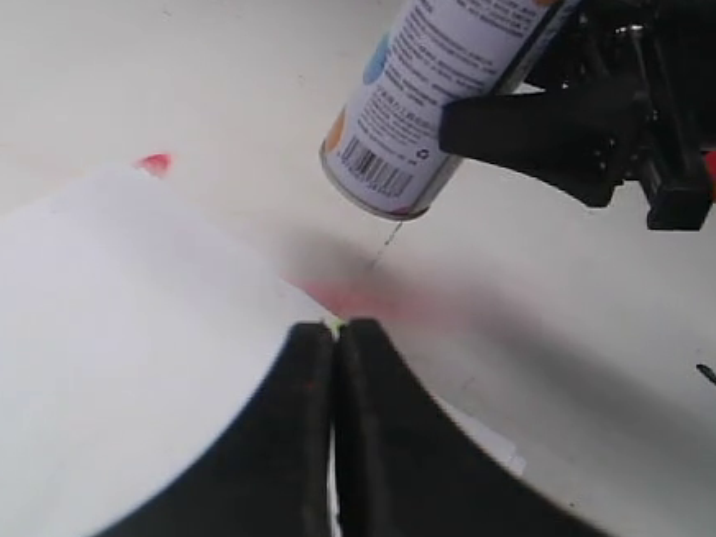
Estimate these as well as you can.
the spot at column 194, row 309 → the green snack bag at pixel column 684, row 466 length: Not found
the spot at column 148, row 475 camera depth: 28.4 cm
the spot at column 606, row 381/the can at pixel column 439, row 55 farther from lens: The spot at column 606, row 381
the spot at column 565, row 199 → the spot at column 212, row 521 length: 56.0 cm
